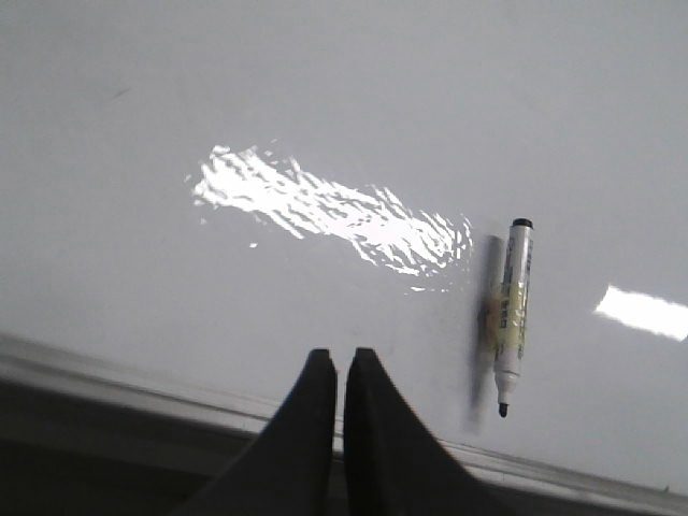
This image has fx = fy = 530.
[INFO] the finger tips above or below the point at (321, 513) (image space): above
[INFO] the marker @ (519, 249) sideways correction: right: 11.9 centimeters
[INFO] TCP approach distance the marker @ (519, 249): 22.7 centimeters
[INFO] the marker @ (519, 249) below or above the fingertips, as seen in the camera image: above
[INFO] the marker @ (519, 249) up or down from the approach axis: down
